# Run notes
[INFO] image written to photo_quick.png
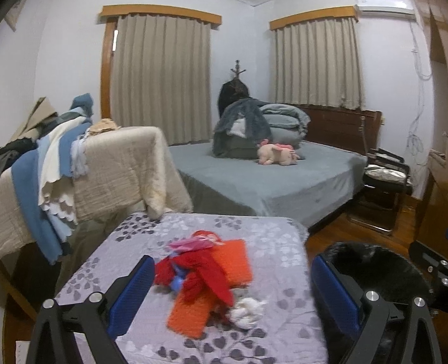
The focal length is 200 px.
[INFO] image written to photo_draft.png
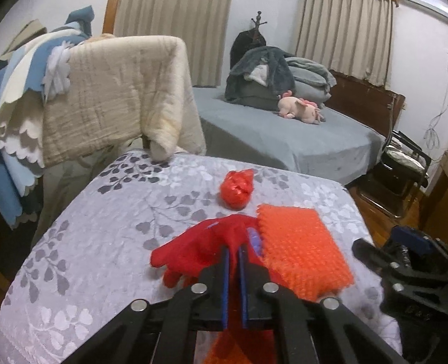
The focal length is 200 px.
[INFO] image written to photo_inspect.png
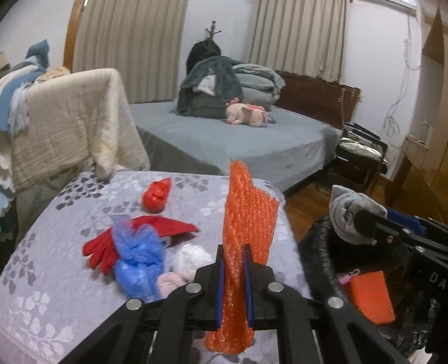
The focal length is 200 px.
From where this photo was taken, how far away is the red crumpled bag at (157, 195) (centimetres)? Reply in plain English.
Maybe 36.2 cm.
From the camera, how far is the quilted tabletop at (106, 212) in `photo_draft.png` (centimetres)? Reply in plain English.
The depth is 27.7 cm.
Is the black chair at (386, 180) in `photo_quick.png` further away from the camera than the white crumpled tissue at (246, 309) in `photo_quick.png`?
yes
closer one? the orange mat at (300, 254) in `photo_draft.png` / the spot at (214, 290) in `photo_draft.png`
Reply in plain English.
The closer one is the spot at (214, 290) in `photo_draft.png`.
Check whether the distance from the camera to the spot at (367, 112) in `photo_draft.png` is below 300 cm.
yes
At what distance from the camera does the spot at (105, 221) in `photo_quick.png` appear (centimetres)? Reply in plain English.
Close to 154.5 cm.
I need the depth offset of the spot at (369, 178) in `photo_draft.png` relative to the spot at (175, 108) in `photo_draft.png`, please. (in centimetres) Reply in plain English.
The spot at (369, 178) in `photo_draft.png` sits 123.9 cm further back.
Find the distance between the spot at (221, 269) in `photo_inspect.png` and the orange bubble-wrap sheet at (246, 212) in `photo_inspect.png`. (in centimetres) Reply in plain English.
5.0 cm or so.
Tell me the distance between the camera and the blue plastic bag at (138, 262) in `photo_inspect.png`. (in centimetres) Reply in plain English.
Estimated at 21.5 cm.
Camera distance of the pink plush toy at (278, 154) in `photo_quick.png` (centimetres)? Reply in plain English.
Roughly 139.7 cm.
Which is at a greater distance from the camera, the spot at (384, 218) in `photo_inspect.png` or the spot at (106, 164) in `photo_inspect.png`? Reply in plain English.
I'd go with the spot at (106, 164) in `photo_inspect.png`.
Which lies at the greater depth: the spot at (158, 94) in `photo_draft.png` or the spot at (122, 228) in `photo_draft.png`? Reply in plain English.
I think the spot at (158, 94) in `photo_draft.png`.
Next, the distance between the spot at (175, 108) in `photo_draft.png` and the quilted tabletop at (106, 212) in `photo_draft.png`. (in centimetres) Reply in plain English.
My estimate is 25.9 cm.
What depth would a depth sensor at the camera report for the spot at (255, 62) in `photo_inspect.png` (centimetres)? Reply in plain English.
That's 254.6 cm.
